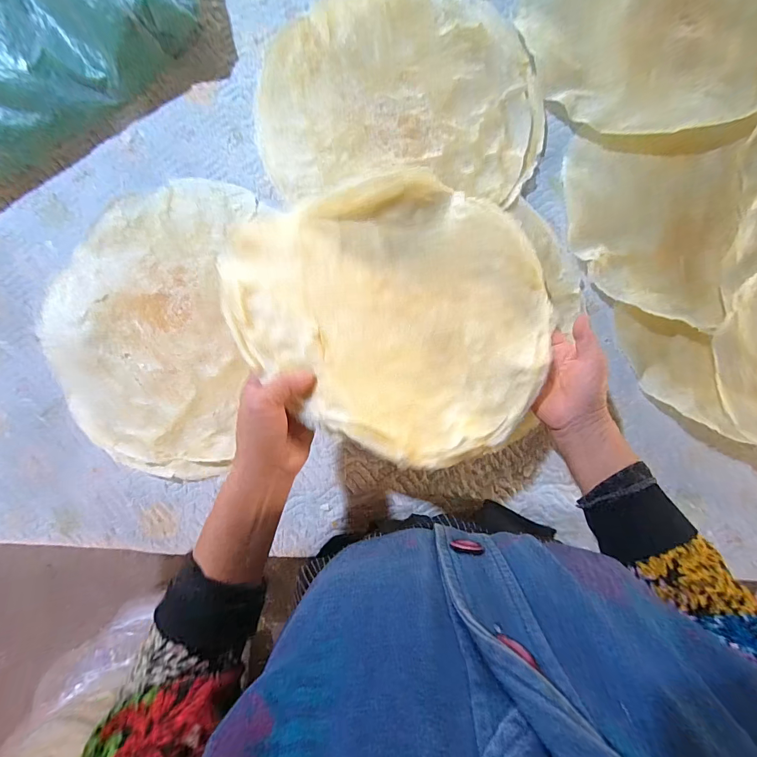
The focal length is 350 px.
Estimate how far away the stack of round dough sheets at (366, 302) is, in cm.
39.7
